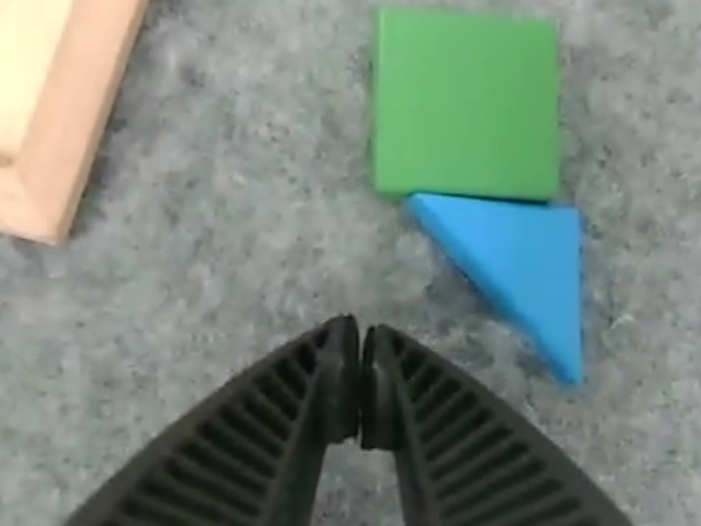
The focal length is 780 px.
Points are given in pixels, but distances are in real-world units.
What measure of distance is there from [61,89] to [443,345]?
0.082m

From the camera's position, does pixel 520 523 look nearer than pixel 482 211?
Yes

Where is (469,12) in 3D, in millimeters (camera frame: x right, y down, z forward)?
(25, -53, 160)

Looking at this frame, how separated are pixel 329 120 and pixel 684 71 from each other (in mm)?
83

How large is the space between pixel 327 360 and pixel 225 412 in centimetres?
1.9

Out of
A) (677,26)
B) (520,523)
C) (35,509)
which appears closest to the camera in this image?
(520,523)

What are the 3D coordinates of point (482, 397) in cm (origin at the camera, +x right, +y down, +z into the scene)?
(1.8, 1.9, 10.9)

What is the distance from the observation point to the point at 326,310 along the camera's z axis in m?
0.148

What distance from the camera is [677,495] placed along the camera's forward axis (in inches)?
6.31

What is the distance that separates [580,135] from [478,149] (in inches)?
1.22

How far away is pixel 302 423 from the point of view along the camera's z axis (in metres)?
0.104

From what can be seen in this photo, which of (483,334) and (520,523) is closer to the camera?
(520,523)

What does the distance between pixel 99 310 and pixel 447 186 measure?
0.065 m

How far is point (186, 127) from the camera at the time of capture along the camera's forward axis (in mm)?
147

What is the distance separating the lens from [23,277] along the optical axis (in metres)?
0.138

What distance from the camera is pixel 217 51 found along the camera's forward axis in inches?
5.90

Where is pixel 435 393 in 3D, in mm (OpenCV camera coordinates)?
(12, 19, 112)

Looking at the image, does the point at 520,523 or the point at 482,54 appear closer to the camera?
the point at 520,523

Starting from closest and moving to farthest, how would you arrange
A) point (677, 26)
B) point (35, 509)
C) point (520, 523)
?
point (520, 523) → point (35, 509) → point (677, 26)

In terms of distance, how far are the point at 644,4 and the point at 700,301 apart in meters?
0.068

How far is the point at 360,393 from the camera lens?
0.126m

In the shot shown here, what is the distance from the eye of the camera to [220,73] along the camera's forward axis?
14.9cm

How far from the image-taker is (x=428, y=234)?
15.3 cm
